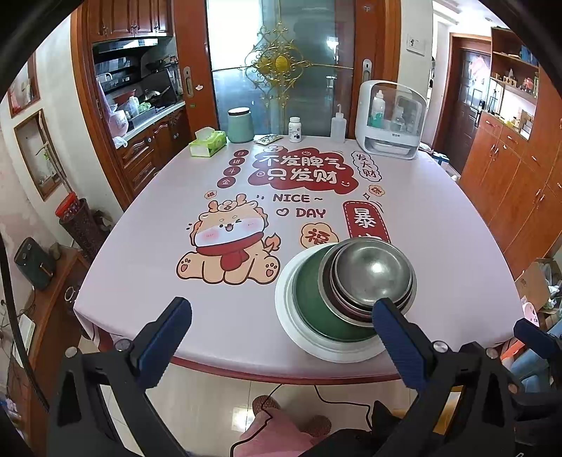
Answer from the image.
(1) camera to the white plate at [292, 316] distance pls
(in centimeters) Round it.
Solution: 31 centimeters
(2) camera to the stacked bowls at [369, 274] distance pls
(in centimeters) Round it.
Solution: 27 centimeters
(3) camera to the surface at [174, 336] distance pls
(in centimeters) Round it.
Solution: 8 centimeters
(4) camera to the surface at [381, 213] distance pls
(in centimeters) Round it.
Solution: 50 centimeters
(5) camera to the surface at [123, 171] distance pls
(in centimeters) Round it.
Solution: 115 centimeters
